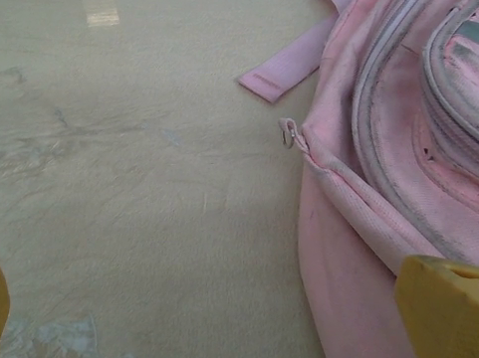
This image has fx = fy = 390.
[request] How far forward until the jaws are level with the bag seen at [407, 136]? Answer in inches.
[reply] 2.0 inches
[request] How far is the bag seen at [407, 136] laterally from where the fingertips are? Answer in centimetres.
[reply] 7.2 centimetres to the right
